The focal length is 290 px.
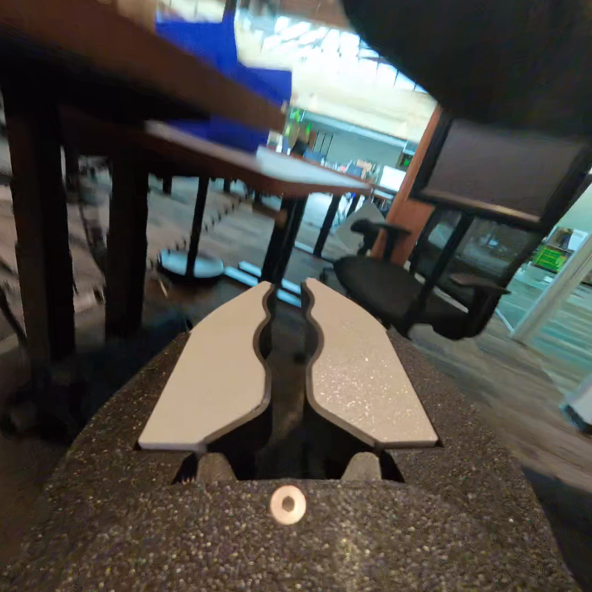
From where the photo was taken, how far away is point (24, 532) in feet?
1.814

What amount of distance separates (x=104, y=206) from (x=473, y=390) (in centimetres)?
286.0

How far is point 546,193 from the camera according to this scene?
47.4 centimetres

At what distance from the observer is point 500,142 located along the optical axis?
20.00 inches

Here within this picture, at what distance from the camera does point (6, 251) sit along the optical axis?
137.4 cm

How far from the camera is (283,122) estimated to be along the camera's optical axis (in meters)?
0.397

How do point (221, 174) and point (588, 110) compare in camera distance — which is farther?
point (221, 174)

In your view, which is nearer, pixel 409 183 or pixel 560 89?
pixel 560 89

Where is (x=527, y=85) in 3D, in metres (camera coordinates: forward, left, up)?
(0.227, -0.171, 0.156)

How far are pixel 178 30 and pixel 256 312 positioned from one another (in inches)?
29.76

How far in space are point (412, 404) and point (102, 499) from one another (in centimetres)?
6.7

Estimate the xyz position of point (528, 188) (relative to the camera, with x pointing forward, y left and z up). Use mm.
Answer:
(489, -376, 172)

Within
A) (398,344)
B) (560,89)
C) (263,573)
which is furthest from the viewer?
(560,89)

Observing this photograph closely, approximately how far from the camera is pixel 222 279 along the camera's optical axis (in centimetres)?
180.2

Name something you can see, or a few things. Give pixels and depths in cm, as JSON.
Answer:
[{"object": "brown-edged counter", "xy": [131, 51], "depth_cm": 18.0}, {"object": "black office chair", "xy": [406, 289], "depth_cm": 122.5}]

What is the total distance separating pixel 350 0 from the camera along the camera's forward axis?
0.728ft

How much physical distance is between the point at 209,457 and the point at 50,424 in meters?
0.833

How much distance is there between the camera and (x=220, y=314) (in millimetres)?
103
